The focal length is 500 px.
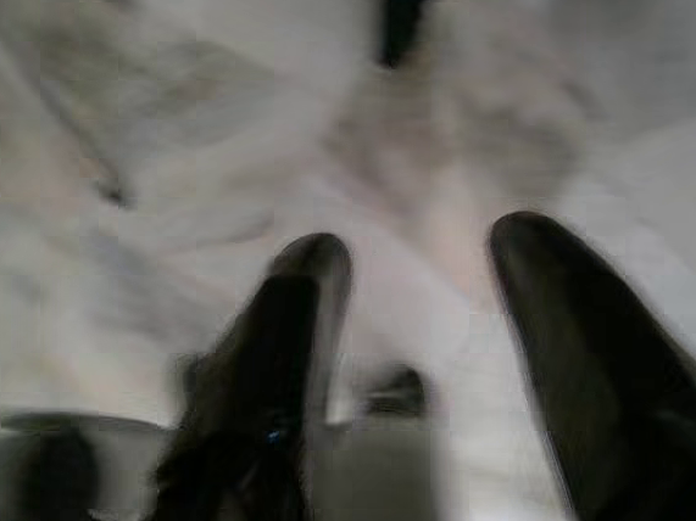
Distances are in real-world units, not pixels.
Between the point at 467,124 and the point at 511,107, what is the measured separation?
0.061 m

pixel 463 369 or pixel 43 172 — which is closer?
pixel 463 369

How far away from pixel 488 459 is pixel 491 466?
10mm

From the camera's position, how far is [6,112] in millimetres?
769

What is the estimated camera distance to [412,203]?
0.635m

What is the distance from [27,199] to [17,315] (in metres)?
0.181

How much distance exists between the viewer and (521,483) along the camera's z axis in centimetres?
62.4

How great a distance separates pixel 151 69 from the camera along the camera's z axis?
0.738 m

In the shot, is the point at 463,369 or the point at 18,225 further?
the point at 18,225

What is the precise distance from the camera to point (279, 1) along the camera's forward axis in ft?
2.348

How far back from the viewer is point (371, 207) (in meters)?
0.647

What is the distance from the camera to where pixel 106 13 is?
29.67 inches

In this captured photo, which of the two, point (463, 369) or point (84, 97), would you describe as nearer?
point (463, 369)

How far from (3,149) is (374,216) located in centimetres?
60.2

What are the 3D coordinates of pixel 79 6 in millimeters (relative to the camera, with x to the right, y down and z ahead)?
(-423, -401, 761)

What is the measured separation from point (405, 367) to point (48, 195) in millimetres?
598

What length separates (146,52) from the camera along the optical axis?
74.1 cm

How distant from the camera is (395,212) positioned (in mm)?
639

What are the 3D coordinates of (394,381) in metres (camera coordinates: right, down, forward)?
(0.059, 0.155, 0.629)

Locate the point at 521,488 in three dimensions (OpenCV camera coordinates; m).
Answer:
(0.220, 0.290, 0.624)

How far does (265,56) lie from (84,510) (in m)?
0.614
